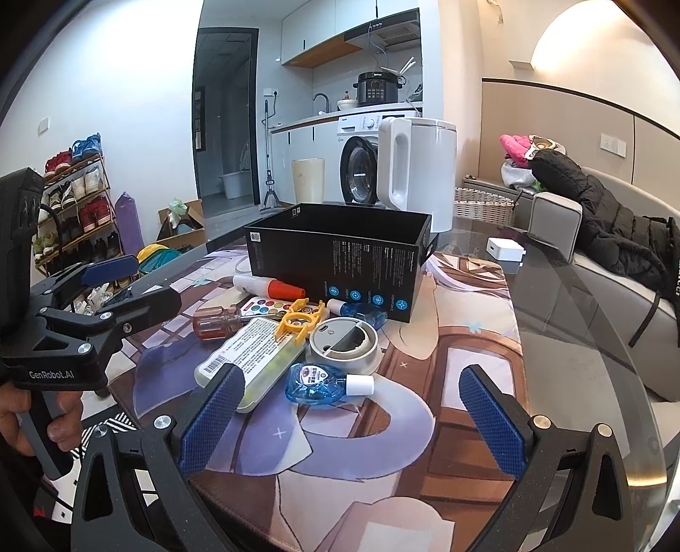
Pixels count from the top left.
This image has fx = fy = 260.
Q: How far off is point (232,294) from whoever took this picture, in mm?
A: 275 millimetres
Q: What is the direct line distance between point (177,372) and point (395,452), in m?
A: 0.175 metres
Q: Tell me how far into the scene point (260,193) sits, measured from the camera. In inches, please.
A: 95.8 inches
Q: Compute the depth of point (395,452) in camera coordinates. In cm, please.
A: 12.7 centimetres
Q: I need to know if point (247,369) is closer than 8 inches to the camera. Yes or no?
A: yes
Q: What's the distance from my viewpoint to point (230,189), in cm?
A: 318.0 centimetres
